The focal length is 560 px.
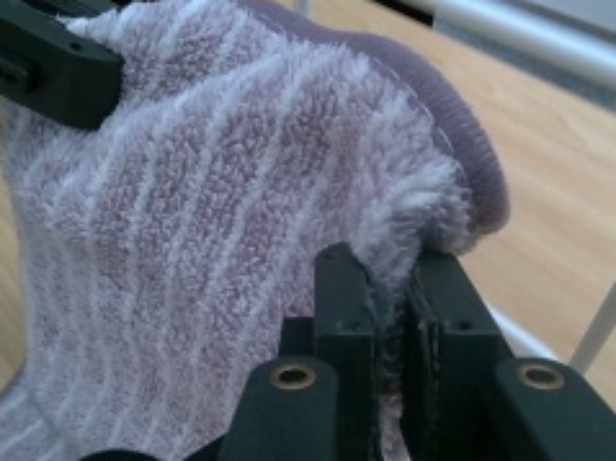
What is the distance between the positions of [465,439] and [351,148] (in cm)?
5.0

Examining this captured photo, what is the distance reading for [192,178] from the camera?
0.123 metres

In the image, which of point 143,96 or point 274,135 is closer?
point 274,135

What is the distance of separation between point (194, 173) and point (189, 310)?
0.033 m

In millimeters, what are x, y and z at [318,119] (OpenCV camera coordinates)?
(2, -20, 102)

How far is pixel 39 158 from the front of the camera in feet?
0.526

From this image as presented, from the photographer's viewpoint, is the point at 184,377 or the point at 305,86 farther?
the point at 184,377

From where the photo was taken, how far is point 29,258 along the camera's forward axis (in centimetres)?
17.7

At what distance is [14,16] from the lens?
138 mm

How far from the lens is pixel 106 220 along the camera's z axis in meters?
0.146

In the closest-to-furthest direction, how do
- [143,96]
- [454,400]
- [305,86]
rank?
1. [454,400]
2. [305,86]
3. [143,96]

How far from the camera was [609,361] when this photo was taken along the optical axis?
0.279 meters

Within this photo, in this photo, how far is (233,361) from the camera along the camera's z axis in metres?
0.125

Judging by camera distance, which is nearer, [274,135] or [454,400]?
[454,400]

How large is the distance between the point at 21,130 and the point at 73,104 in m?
0.031

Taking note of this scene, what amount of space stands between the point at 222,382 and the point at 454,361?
0.072m

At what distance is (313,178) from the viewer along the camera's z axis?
0.103 metres

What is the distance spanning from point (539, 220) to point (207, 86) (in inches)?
11.13

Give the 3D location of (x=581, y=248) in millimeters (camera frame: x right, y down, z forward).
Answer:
(166, 11, 332)

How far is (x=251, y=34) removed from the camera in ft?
0.410

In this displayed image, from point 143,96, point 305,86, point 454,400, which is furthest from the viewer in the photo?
point 143,96

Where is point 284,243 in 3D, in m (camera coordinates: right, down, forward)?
(-0.004, 0.003, 0.110)
